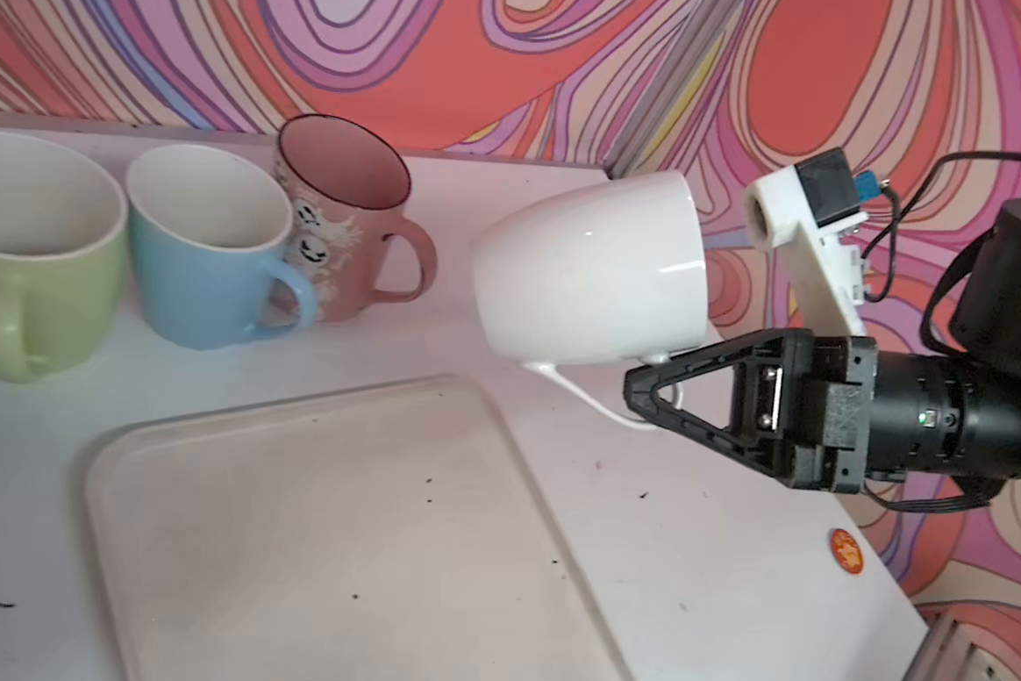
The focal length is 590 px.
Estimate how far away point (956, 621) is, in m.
0.713
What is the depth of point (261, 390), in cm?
40.8
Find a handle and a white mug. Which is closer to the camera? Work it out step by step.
Handle: pixel (409, 230), depth ≈ 41.0 cm
White mug: pixel (589, 266), depth ≈ 25.7 cm
Compare the depths: 25.7 < 41.0
Closer to the camera: white mug
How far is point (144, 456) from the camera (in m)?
0.345
